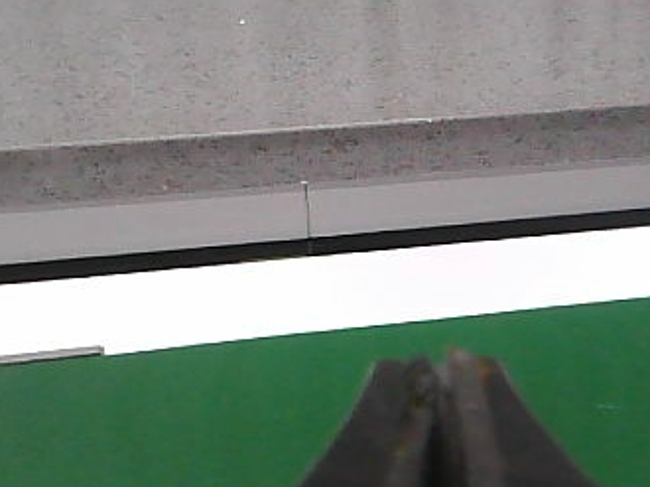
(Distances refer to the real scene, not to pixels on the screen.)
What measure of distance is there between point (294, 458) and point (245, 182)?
0.801ft

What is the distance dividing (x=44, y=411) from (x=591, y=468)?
0.764 ft

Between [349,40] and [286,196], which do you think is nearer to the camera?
[286,196]

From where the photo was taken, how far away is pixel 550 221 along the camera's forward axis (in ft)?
2.114

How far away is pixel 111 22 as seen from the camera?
2.477 ft

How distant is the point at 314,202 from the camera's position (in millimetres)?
626

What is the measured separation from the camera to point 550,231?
64.7cm

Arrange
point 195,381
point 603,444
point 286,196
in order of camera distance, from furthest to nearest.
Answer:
1. point 286,196
2. point 195,381
3. point 603,444

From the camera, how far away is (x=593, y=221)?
2.114 feet

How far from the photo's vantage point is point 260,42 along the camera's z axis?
704mm

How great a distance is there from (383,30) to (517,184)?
0.172 meters

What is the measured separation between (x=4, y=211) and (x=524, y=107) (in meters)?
0.324

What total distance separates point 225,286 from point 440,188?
150 mm

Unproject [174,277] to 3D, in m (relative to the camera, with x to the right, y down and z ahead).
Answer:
(-0.095, 0.021, 0.631)

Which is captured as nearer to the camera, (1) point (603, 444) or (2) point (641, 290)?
(1) point (603, 444)

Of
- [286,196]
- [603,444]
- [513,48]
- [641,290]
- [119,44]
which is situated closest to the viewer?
[603,444]

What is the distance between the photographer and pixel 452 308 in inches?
22.88

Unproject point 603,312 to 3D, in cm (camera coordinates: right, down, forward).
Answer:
(13.5, 3.4, 45.8)

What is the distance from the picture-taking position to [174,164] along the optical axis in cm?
59.7

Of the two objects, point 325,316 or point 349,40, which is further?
point 349,40

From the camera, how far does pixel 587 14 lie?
717 millimetres

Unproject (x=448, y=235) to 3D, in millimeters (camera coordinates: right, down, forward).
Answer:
(83, -5, 647)

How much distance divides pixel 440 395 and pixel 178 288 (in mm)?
517
